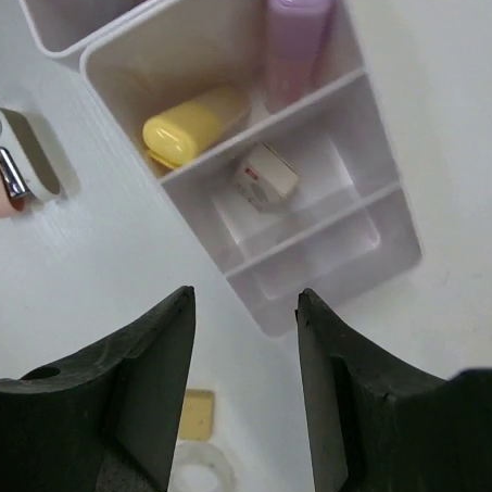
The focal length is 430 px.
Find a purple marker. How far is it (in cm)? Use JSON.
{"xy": [299, 9], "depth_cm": 15.4}
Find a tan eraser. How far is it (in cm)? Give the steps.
Location: (198, 408)
Endpoints: (194, 440), (198, 390)
Size in the image = √((198 - 194)² + (440 - 390)²) = 50 px
Real size ≈ 3.5 cm
Distance = focal length × real size / size in the image = 430 × 3.5 / 50 = 30.1 cm
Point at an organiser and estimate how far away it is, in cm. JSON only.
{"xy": [340, 239], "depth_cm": 28.5}
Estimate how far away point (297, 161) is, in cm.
27.8
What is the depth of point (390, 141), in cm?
18.1
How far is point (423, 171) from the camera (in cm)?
28.2
